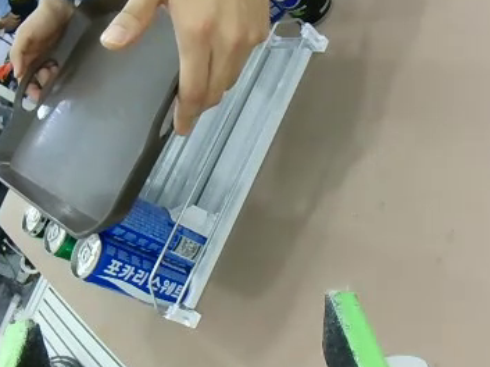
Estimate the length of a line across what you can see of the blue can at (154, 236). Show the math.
Physical span: about 4.9 cm
Opposite edges: (148, 252), (167, 210)
Apparent span = sqrt((167 - 148)^2 + (252 - 210)^2) = 46 px
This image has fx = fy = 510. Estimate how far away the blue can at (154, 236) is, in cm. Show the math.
Distance = focal length * physical span / apparent span = 510 * 4.9 / 46 = 54.3 cm
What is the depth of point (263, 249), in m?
0.537
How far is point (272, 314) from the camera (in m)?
0.493
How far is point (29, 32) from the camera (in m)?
0.653
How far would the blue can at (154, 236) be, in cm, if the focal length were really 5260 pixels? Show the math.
Distance = focal length * physical span / apparent span = 5260 * 4.9 / 46 = 560.3 cm
